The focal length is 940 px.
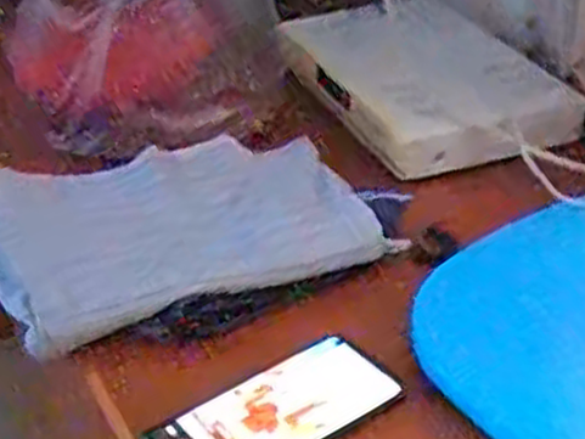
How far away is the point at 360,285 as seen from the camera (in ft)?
2.34

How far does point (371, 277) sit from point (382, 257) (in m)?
0.02

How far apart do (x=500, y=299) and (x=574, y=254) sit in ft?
0.20

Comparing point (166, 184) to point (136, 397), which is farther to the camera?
point (166, 184)

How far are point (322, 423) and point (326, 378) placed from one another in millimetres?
38

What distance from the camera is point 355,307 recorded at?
0.71 metres

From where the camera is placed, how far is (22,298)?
0.68 metres

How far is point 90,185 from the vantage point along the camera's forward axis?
0.75 metres

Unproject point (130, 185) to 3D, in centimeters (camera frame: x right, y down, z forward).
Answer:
(-12.9, -2.7, 75.0)

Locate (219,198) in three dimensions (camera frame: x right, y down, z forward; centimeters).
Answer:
(-5.8, -1.6, 74.7)

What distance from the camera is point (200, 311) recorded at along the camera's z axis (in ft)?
2.20

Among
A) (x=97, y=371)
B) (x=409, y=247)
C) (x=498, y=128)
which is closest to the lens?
(x=97, y=371)

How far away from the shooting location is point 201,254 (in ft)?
2.36

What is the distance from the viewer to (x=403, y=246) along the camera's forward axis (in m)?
0.71

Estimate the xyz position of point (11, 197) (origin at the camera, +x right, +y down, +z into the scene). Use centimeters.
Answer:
(-21.7, -1.7, 72.3)

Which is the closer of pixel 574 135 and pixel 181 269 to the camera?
pixel 181 269

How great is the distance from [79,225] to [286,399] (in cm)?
24.0

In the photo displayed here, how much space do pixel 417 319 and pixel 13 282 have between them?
0.944 ft

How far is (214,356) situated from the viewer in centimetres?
67.7

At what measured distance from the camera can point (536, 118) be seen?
33.77 inches

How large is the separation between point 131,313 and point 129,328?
0.037 ft

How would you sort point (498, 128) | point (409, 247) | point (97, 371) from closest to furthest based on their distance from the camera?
point (97, 371)
point (409, 247)
point (498, 128)

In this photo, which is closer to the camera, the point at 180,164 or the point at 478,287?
the point at 478,287
